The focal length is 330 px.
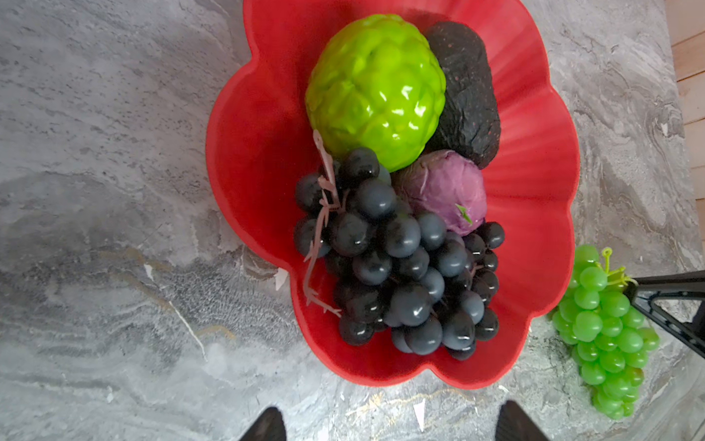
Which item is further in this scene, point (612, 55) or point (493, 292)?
point (612, 55)

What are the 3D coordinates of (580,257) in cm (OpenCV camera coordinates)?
(20.0, 3.1, 27.1)

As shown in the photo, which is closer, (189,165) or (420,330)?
(420,330)

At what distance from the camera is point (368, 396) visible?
0.212 metres

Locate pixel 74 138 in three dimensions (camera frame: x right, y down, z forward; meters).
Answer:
(-0.123, -0.034, 0.167)

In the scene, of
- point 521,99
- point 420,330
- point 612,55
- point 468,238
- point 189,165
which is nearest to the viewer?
point 420,330

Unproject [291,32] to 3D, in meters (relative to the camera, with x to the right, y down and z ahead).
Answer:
(-0.030, -0.088, 0.176)

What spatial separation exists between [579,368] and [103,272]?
37.8cm

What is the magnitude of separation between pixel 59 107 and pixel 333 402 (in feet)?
0.635

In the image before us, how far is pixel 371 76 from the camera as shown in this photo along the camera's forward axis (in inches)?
5.98

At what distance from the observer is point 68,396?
157mm

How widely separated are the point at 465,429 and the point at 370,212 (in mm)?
194

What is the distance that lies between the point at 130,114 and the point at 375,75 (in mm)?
119

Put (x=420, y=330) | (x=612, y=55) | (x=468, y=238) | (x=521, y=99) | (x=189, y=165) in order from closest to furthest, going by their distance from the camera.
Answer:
(x=420, y=330)
(x=189, y=165)
(x=468, y=238)
(x=521, y=99)
(x=612, y=55)

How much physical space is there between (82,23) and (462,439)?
12.65 inches

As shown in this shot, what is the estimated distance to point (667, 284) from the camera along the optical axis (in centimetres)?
23.0

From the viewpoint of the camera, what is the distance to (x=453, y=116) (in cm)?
20.2

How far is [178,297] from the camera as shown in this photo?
0.177m

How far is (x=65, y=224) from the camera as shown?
163mm

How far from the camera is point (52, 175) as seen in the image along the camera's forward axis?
6.40 inches

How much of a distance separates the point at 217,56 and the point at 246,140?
0.066 meters

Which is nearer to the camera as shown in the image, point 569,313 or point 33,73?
point 33,73

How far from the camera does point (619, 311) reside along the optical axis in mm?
245
